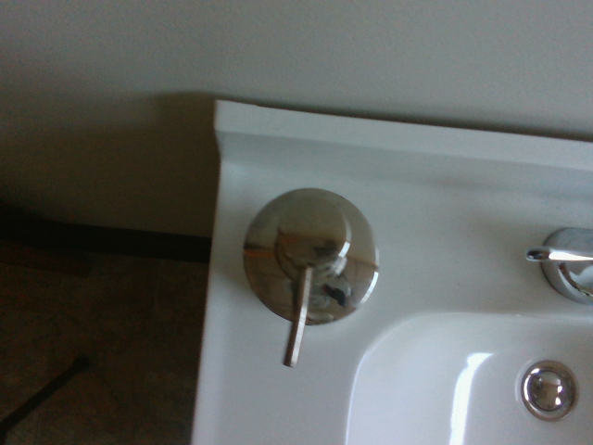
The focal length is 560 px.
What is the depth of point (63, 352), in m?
1.221
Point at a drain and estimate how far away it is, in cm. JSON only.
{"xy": [548, 387], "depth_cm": 51.9}
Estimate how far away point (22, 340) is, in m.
1.222
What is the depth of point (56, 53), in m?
0.345
